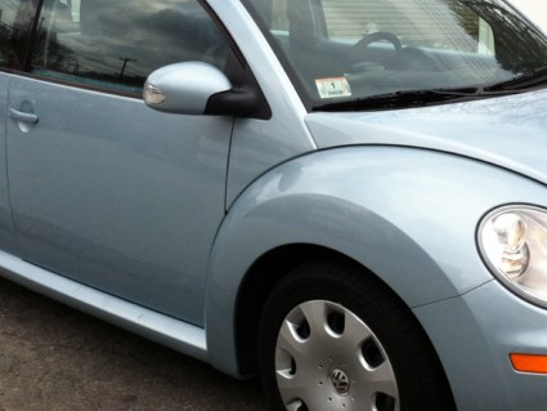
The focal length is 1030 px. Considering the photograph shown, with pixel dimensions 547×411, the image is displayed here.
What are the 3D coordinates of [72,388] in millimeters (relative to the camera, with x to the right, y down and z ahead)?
(-738, 673, 3848)

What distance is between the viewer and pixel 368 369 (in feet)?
9.21

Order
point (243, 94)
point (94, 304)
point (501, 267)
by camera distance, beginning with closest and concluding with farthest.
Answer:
point (501, 267) < point (243, 94) < point (94, 304)

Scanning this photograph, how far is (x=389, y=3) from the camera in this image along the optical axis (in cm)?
371

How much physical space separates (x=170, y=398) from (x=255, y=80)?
1.26m

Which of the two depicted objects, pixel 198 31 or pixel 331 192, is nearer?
pixel 331 192

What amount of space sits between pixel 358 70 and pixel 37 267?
1572 mm

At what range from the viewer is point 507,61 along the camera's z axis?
370cm

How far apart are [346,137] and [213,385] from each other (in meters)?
1.30

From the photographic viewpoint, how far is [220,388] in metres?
3.83

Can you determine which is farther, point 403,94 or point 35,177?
point 35,177

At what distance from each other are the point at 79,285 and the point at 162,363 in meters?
0.47

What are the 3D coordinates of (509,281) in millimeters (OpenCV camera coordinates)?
(589, 190, 2550)

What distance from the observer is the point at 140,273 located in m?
3.56

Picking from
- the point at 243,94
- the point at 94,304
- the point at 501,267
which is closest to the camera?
the point at 501,267

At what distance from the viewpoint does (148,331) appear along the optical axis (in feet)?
11.6

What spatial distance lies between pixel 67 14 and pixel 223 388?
1536 millimetres

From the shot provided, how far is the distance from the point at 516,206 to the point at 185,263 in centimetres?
118

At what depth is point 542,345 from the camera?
2.48m

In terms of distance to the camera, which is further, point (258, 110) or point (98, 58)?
point (98, 58)

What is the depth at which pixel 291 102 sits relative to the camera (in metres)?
3.11

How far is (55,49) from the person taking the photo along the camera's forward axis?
3974 mm

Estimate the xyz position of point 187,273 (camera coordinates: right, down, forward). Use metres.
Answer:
(-0.28, 0.22, 3.37)
